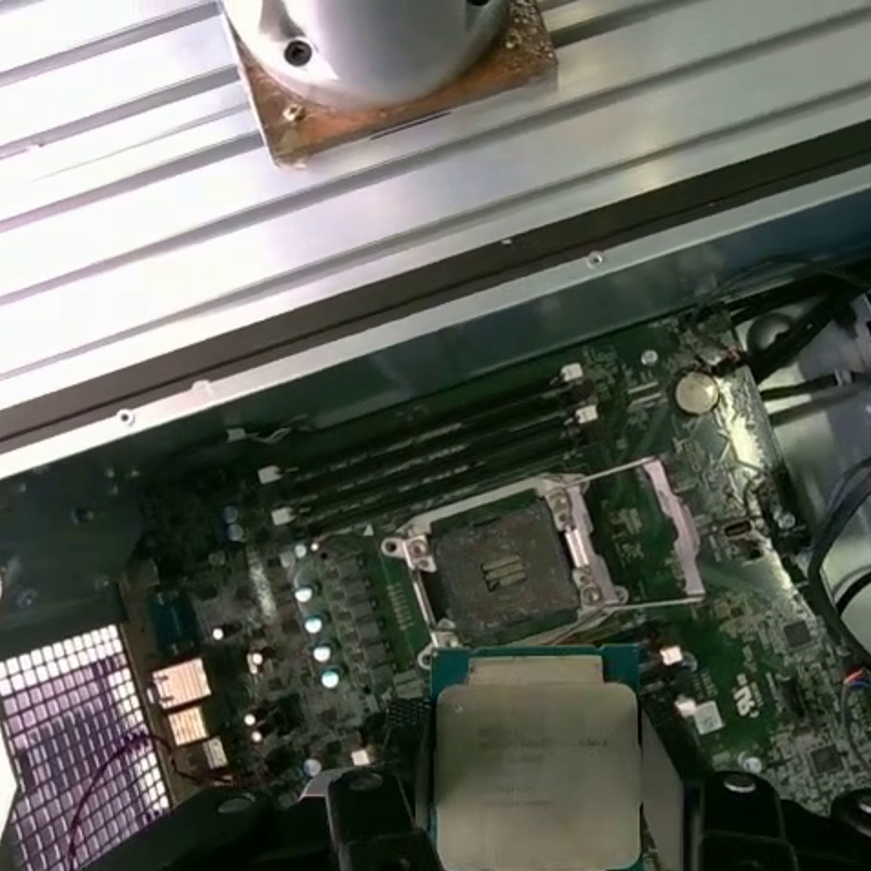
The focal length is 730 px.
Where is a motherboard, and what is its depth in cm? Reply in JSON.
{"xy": [589, 492], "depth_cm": 34.4}
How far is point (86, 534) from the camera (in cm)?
26.4
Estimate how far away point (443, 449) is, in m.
0.34
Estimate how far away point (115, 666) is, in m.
0.30
